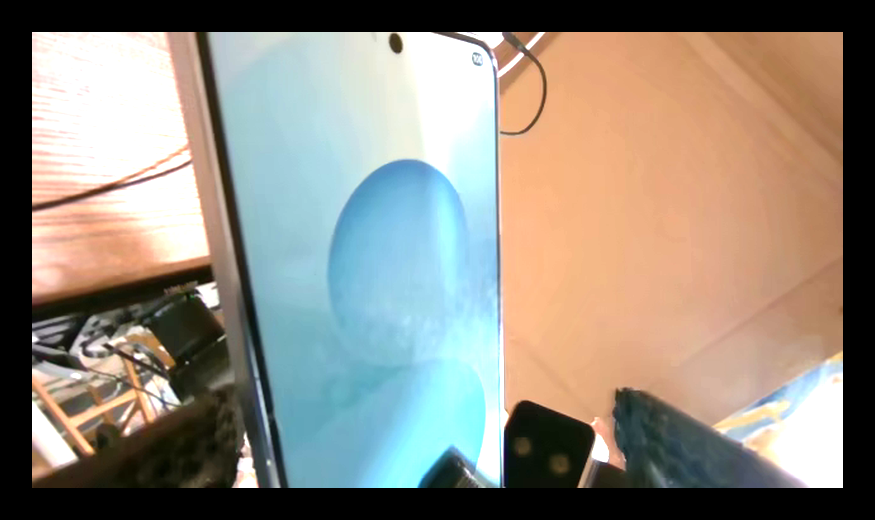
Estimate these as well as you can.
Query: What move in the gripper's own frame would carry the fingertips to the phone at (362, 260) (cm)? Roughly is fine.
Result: left: 1 centimeter, up: 4 centimeters, back: 0 centimeters
